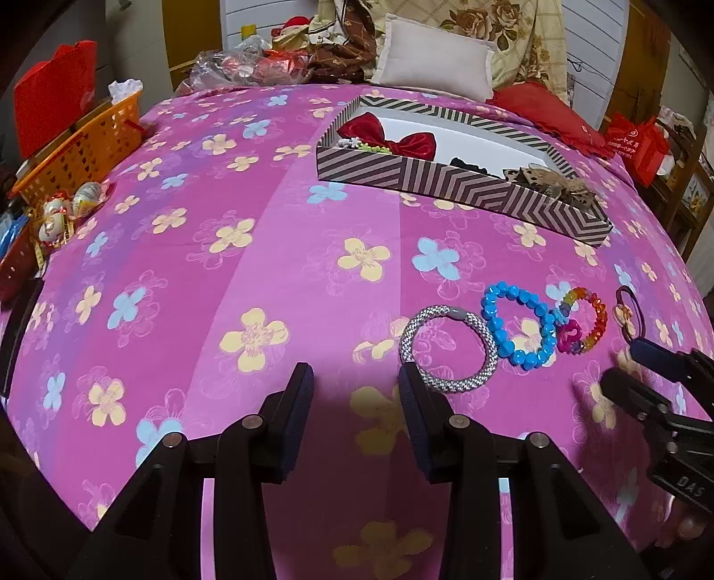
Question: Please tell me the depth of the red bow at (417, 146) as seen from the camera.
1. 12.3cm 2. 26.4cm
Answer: 2

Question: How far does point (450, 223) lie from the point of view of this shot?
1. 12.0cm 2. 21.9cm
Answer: 2

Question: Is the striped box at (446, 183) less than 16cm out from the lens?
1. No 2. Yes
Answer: 1

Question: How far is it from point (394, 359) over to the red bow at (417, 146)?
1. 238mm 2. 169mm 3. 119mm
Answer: 1

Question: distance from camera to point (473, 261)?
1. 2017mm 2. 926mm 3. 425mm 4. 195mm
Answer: 4

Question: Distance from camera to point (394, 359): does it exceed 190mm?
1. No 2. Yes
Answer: 1

